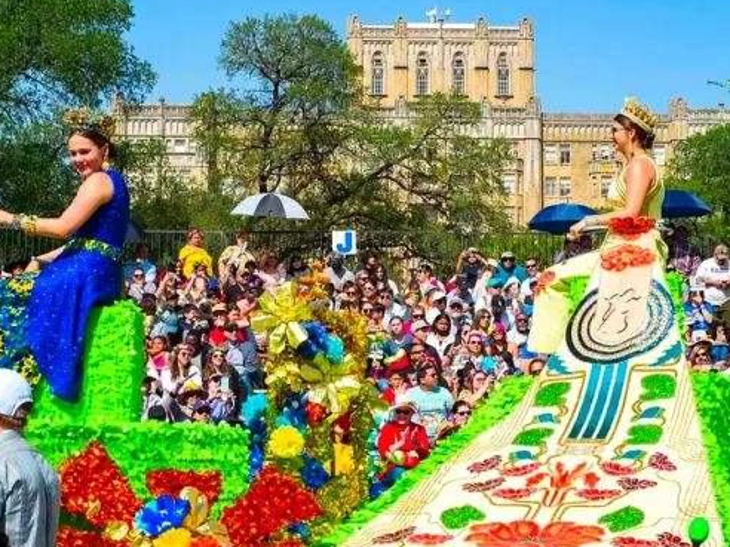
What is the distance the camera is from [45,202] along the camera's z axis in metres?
39.7

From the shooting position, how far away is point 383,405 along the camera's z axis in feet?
35.6

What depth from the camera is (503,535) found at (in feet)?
28.7

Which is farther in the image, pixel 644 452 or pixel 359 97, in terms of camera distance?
pixel 359 97

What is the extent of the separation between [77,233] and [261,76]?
3635 cm

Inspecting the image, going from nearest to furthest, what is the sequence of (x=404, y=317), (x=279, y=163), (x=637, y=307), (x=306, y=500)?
(x=306, y=500), (x=637, y=307), (x=404, y=317), (x=279, y=163)

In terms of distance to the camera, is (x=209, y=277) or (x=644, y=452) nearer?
(x=644, y=452)

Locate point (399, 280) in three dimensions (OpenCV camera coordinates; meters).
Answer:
(0.61, 0.13, 28.70)

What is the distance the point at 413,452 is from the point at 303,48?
3502 centimetres

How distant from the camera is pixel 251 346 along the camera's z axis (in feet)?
53.7

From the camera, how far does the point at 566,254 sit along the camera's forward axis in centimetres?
1993

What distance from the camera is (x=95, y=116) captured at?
947cm

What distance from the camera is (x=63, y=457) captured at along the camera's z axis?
349 inches

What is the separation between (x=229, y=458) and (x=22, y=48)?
31.4m

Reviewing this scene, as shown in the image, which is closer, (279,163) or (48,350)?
(48,350)

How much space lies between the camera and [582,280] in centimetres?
1079

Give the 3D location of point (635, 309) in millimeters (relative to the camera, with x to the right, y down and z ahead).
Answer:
(1706, 224, 10304)

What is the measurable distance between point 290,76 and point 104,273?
36329 mm

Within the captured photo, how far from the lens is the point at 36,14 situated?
3938 cm

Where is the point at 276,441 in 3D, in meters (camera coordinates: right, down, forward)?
(-0.52, 0.98, 9.62)

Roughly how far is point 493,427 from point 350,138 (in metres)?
32.7

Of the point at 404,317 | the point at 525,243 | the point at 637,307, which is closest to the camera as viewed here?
the point at 637,307

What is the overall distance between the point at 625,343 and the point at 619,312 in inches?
8.8
